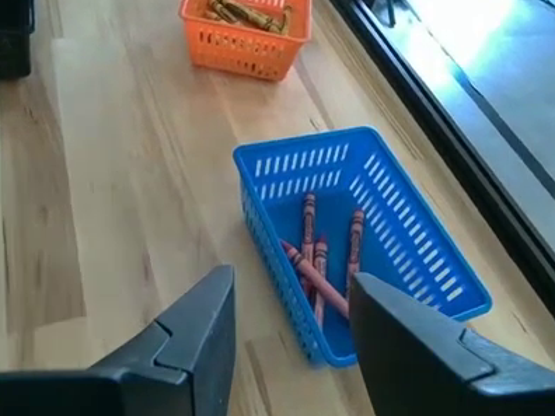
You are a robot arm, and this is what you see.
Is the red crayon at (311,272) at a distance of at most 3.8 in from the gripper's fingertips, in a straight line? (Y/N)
N
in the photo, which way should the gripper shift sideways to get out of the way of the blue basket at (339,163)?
left
